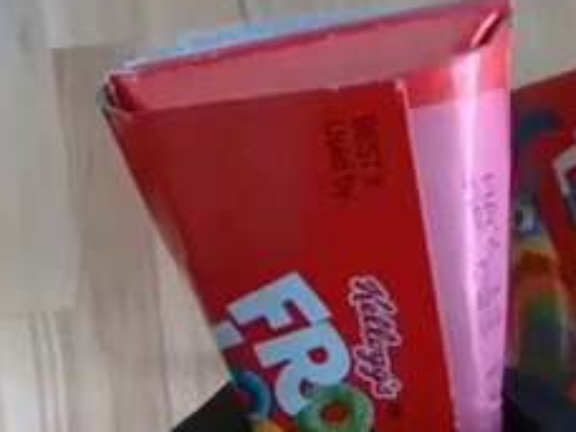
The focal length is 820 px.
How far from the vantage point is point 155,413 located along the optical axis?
38.9 cm

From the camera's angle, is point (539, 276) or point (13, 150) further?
point (13, 150)

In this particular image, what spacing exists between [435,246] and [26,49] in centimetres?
33.6

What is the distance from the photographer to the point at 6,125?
0.38m

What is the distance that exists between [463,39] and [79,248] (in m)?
0.33

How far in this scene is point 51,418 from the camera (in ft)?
1.25

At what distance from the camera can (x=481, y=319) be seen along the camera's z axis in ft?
0.27

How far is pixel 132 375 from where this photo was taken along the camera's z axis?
0.39 meters

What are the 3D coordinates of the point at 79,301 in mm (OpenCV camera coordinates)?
(-97, 40, 383)

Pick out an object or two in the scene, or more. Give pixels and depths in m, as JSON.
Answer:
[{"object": "red box", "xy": [337, 312], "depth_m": 0.081}]

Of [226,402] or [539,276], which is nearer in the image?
[226,402]

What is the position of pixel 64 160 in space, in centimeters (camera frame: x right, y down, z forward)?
(-10.2, -2.5, 38.1)

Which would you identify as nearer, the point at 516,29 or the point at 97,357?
the point at 516,29

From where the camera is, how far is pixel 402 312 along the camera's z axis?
8.0cm

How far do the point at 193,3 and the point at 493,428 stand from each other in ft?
1.09

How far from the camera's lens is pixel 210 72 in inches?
3.17

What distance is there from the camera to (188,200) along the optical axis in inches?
3.19
